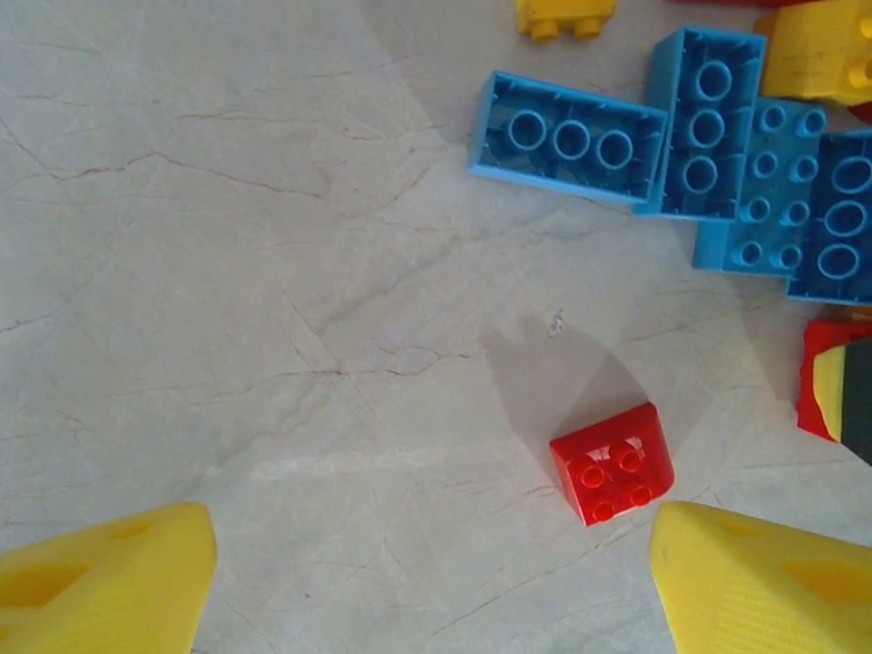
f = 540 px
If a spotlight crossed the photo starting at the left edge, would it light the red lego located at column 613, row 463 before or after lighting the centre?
after
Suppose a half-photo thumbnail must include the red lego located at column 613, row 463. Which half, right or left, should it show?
right
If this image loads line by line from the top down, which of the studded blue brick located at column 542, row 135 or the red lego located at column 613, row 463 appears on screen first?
the studded blue brick
